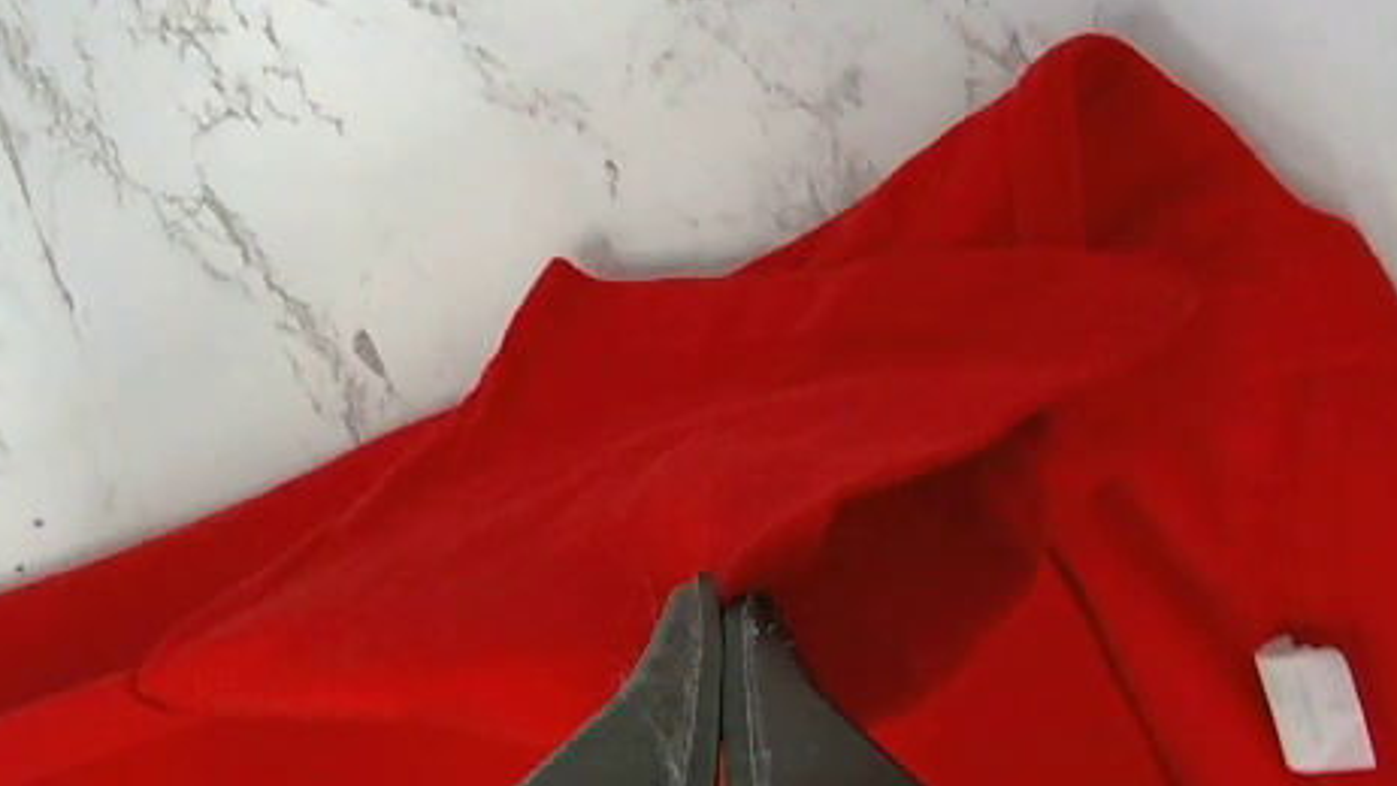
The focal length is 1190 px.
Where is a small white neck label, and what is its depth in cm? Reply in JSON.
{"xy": [1307, 678], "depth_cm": 23.8}
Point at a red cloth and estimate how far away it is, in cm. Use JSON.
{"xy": [1071, 421], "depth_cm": 23.8}
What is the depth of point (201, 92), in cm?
33.9
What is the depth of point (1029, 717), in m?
0.260
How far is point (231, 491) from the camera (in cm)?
36.6
